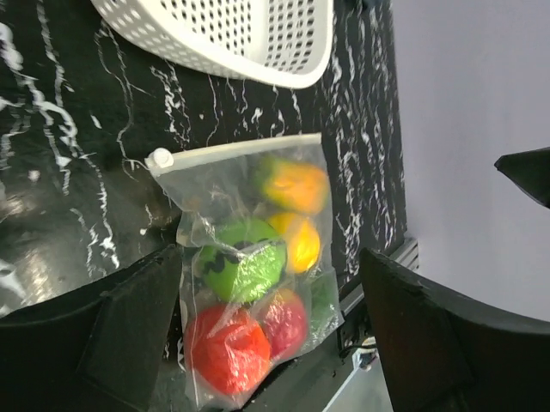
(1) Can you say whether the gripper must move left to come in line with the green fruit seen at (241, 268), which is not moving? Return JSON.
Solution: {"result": true}
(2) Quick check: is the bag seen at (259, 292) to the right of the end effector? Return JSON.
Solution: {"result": false}
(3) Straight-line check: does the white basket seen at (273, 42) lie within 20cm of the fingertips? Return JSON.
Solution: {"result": false}
